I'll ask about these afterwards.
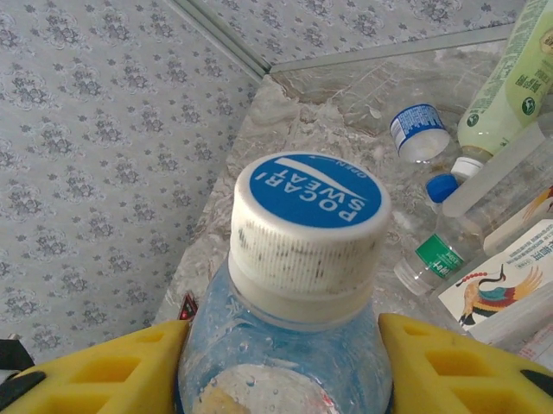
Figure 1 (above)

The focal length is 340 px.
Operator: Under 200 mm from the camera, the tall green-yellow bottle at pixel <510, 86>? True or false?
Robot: False
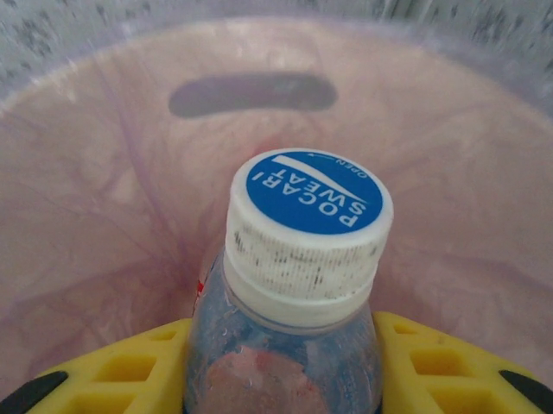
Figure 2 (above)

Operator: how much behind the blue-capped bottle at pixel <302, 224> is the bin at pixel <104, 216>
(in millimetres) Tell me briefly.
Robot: 127 mm.
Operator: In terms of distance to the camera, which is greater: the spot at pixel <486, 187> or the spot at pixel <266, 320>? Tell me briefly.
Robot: Looks like the spot at pixel <486, 187>.
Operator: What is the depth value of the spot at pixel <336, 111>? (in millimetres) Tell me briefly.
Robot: Maybe 192 mm.
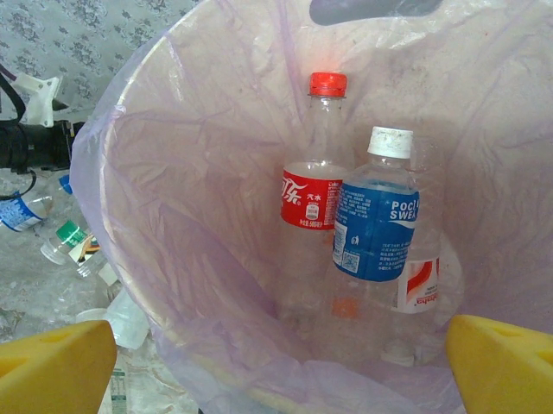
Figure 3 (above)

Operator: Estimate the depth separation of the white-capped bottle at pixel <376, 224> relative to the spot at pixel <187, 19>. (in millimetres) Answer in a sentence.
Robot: The white-capped bottle at pixel <376, 224> is farther by 37 mm.
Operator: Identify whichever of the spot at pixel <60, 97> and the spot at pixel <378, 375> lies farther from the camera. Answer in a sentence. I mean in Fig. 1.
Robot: The farther one is the spot at pixel <60, 97>.
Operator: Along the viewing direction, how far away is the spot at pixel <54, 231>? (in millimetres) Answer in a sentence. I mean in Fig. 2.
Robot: The spot at pixel <54, 231> sits about 167 mm away.
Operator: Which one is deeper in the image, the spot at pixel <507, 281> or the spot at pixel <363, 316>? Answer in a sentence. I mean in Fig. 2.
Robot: The spot at pixel <507, 281> sits farther back.
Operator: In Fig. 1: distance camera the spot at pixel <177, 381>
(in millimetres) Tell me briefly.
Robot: About 72 mm from the camera.
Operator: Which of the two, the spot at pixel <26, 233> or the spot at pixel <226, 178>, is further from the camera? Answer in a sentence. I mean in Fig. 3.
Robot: The spot at pixel <26, 233> is deeper.
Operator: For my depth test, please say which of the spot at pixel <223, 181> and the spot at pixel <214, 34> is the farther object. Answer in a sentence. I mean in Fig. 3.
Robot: The more distant is the spot at pixel <223, 181>.
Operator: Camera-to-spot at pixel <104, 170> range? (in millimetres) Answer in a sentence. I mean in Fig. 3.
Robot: That's 159 mm.
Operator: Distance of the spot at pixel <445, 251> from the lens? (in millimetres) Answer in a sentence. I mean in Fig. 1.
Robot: The spot at pixel <445, 251> sits about 324 mm away.
